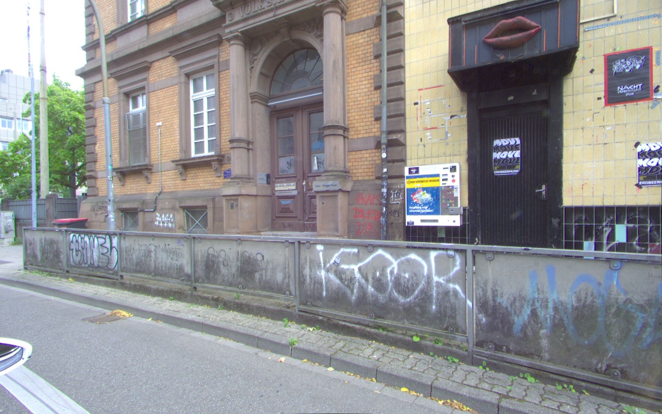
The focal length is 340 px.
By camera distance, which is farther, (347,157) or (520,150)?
(347,157)

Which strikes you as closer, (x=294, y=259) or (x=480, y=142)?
(x=294, y=259)

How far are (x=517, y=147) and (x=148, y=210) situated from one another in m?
9.76

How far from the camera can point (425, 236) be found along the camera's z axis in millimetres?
6286

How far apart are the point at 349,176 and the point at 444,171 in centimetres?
200

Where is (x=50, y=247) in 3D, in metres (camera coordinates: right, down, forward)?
(-6.42, 0.75, 7.74)

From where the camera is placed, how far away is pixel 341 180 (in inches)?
260

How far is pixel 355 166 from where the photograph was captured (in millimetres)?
7051

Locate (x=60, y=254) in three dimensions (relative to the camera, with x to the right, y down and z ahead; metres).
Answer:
(-6.05, 0.88, 7.55)

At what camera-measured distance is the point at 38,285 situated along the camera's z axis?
6.87 meters

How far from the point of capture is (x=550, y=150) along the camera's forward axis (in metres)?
5.52

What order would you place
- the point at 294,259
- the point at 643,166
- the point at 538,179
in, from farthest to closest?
the point at 538,179, the point at 643,166, the point at 294,259

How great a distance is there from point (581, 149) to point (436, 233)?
8.23 feet

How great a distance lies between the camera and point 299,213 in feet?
27.6

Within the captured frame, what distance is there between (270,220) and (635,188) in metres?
7.11

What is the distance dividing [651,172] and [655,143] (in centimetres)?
40

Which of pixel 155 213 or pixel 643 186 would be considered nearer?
pixel 643 186

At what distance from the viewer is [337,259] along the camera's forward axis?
3926mm

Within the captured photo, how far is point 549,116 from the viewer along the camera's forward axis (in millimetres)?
5540

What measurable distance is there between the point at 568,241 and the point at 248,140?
265 inches

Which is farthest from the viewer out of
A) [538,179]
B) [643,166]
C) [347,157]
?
[347,157]

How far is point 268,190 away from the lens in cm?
862

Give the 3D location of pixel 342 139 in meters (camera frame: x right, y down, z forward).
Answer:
(0.22, -1.44, 6.89)
